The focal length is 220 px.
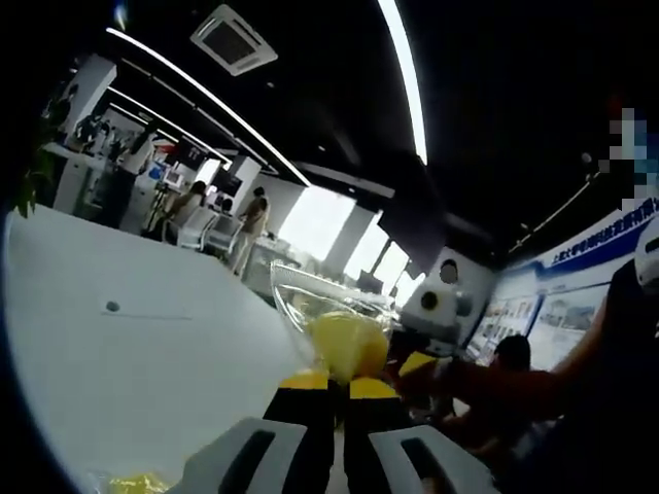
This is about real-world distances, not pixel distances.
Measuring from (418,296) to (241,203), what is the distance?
5.982m

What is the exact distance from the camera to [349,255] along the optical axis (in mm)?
4523

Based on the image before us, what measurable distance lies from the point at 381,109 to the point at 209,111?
375.9cm

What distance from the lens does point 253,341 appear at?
0.580m

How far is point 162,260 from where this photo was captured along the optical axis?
0.631m

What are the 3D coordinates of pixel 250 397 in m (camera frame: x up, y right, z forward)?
(-0.268, -0.183, 0.358)

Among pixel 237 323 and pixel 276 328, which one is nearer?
pixel 237 323

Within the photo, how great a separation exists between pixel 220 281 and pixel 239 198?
5172 millimetres

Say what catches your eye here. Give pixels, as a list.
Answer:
- white table (133,360)
- clear plastic bag (320,310)
- yellow silicone block (348,343)

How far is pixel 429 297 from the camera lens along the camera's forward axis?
25.8 cm

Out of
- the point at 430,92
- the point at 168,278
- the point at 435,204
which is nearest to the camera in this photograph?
the point at 168,278

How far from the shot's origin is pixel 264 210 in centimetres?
315.9

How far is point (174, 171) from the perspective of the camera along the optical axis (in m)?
2.172

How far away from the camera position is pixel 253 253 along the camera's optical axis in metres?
1.358

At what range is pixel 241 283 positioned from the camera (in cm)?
97.4

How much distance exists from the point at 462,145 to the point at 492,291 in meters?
2.687

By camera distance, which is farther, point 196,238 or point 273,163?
point 273,163

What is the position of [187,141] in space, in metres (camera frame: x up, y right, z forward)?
(1.703, -2.087, 2.055)
